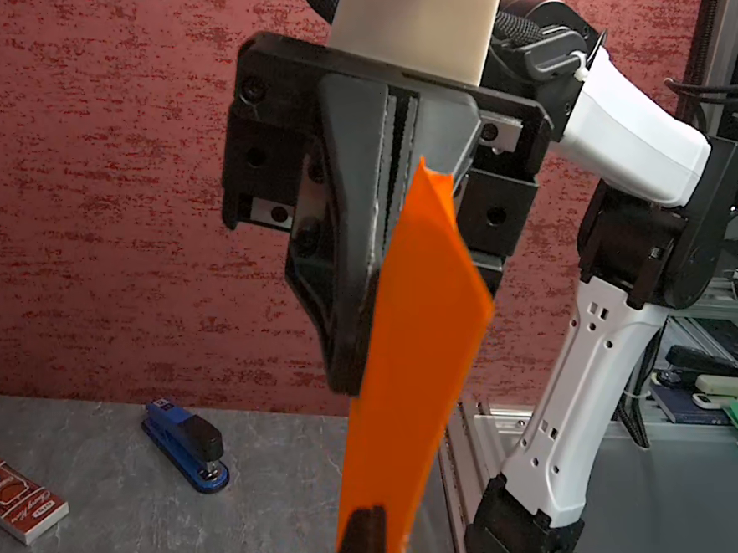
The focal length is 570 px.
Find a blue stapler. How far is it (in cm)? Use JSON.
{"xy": [188, 438], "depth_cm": 67.8}
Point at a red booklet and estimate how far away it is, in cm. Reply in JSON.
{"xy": [21, 504], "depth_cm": 60.7}
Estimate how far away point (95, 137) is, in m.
0.703
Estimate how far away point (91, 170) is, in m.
0.715
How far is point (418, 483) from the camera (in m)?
0.068
